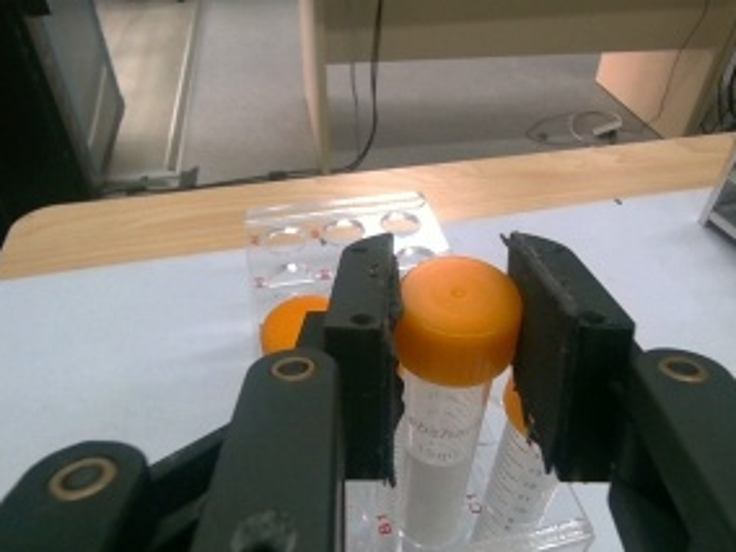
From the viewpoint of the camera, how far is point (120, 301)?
30.1 centimetres

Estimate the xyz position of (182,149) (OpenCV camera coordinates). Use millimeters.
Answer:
(-577, -397, 1783)

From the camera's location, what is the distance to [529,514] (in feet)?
0.45

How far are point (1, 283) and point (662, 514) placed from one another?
1.116ft

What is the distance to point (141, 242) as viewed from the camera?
1.210 feet

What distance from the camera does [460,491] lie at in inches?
4.81

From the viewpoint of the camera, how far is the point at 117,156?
1.73 m

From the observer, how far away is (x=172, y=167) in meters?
1.69

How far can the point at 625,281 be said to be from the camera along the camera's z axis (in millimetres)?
311

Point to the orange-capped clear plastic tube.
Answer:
[441, 392]

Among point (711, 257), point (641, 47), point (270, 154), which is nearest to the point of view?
point (711, 257)

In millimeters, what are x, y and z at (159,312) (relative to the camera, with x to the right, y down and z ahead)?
(-108, 19, 296)

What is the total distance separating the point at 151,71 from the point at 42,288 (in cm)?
221.7

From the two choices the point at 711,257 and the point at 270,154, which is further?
the point at 270,154

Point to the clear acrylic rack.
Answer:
(345,237)

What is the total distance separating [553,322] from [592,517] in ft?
0.55

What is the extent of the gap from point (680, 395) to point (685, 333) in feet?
0.83

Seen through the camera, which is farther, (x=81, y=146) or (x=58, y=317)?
(x=81, y=146)

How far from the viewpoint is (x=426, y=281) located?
0.10 meters
